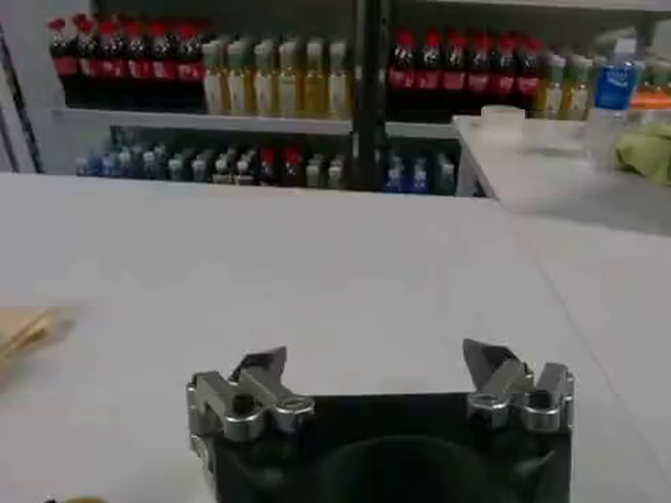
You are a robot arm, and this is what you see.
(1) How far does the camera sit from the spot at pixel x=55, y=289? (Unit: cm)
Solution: 41.8 cm
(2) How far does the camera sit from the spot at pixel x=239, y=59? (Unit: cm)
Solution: 132.6 cm
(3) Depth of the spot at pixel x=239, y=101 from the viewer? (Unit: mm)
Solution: 1360 mm
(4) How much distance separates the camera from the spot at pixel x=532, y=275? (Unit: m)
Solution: 0.447 m
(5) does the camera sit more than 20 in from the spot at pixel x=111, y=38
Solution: yes
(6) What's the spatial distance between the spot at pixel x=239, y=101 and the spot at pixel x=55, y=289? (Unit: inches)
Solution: 41.5 in
